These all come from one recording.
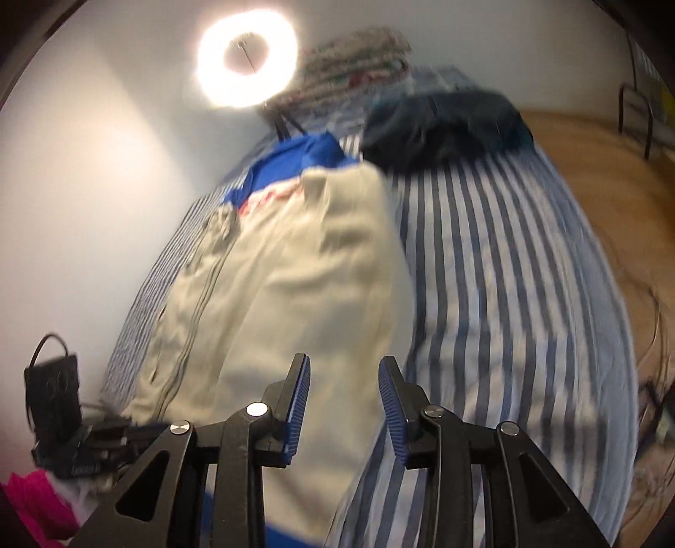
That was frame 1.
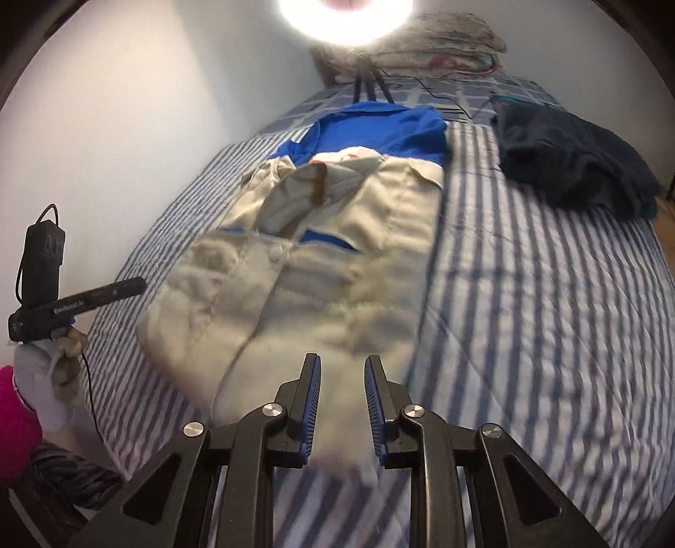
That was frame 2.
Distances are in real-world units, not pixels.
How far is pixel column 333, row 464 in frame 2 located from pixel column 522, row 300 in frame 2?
Close to 20.2 cm.
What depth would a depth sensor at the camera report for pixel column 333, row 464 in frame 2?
Approximately 14.7 cm.
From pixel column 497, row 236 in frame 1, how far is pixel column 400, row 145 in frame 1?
~21.9 cm
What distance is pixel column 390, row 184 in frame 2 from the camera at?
It's roughly 27.2 cm from the lens.
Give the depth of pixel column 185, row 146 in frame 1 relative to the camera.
Depth: 70.2 cm.
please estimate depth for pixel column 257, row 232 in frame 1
42.4 cm from the camera.
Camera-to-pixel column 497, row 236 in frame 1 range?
Around 25.4 cm.
